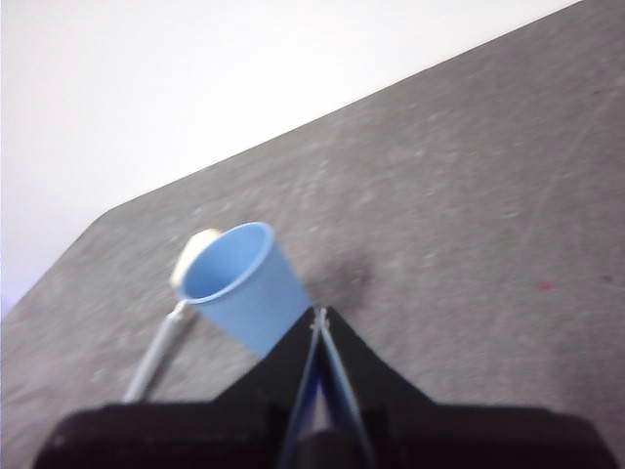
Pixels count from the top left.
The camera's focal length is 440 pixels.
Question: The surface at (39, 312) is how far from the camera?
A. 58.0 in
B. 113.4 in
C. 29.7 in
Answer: C

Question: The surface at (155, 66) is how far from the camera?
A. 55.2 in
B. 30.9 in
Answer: B

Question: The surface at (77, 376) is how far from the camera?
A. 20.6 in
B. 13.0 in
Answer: A

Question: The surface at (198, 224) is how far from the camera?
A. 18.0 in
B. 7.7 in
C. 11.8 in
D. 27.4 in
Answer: D

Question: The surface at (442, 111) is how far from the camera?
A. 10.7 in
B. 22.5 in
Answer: B

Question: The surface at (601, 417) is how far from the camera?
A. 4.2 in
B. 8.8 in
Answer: B

